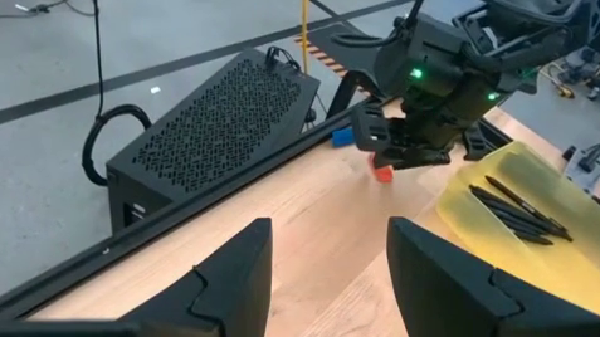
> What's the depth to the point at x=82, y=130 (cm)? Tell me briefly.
The camera sees the point at x=82, y=130 at a depth of 152.8 cm.
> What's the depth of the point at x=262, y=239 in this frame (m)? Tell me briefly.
The camera is separated from the point at x=262, y=239 by 0.089 m.
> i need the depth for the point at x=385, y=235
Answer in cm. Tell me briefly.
Relative to the camera, the point at x=385, y=235 sits at a depth of 49.4 cm.
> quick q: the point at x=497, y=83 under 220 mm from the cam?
nope
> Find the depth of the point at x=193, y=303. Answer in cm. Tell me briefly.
In this image, the depth of the point at x=193, y=303 is roughly 6.2 cm.
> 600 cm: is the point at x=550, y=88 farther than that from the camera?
nope
